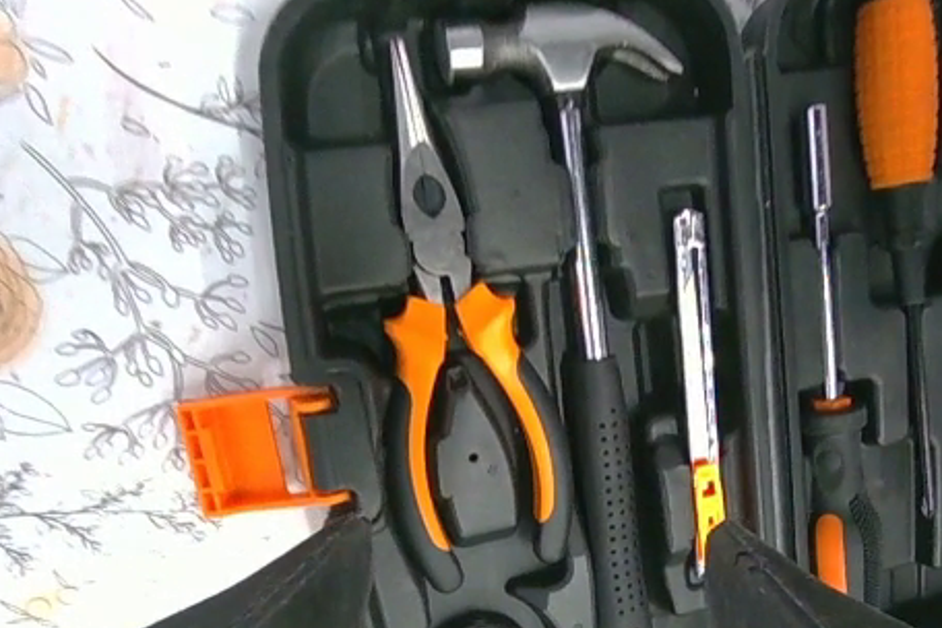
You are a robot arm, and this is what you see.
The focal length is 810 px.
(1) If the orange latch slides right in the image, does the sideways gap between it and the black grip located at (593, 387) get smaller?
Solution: Yes
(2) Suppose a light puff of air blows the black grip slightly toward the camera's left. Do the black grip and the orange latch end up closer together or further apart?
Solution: Closer together
